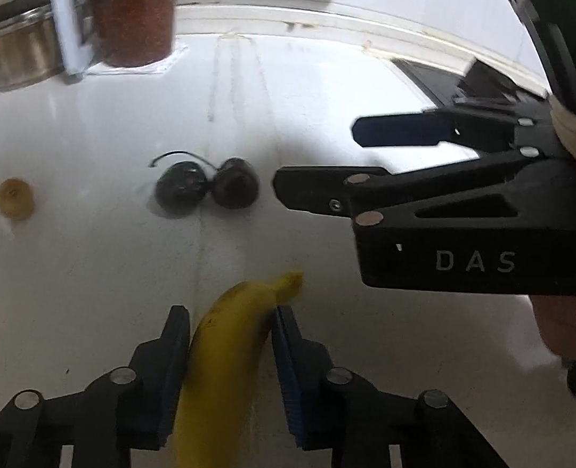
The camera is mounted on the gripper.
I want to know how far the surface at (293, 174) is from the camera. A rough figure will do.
Approximately 13 centimeters.
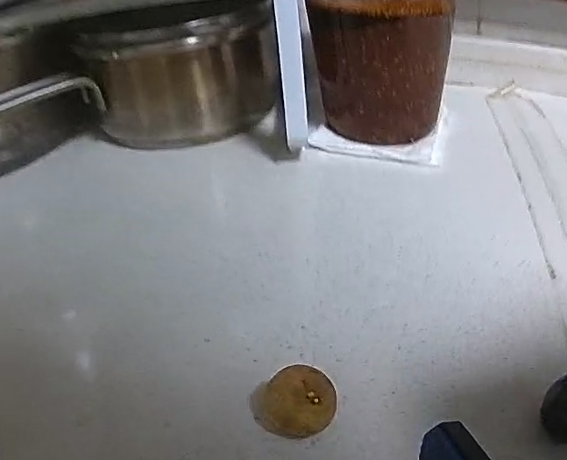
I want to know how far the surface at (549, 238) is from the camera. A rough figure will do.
Approximately 28 centimeters.
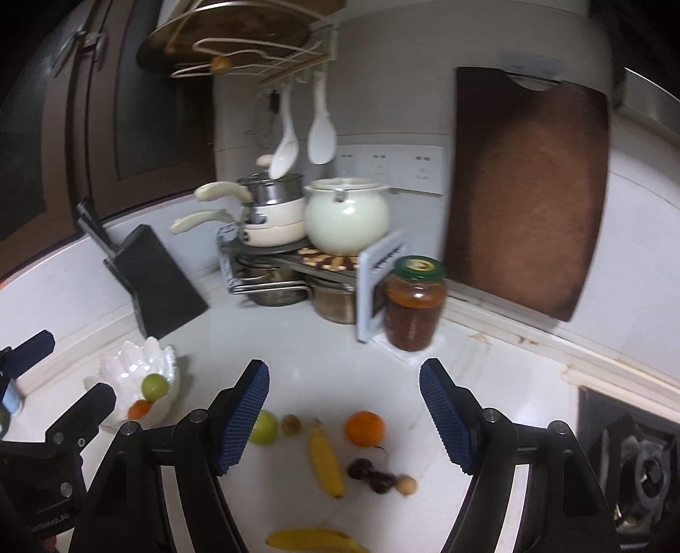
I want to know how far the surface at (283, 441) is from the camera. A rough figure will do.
Approximately 29 centimeters.
